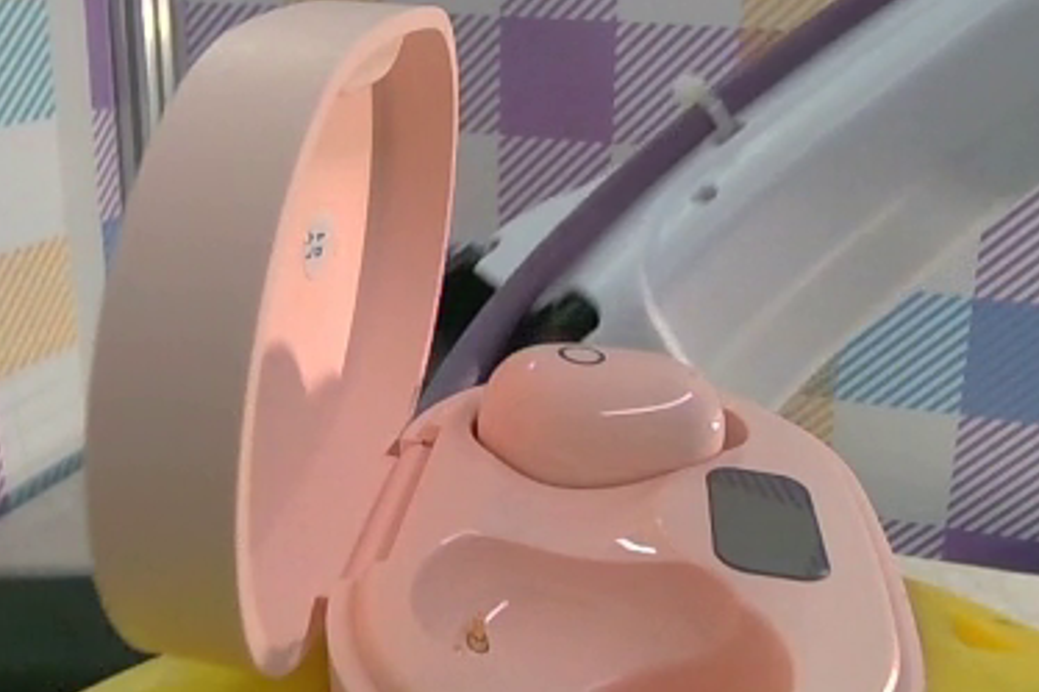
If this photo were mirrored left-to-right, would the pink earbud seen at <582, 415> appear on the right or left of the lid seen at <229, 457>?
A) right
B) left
B)
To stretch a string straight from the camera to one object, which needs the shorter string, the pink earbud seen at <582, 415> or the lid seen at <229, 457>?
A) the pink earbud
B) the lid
B)
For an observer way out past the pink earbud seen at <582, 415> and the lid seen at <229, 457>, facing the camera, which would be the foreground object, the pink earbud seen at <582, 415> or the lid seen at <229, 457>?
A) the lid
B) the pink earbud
B)
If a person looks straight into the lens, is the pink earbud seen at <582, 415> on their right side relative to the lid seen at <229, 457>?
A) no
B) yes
A)
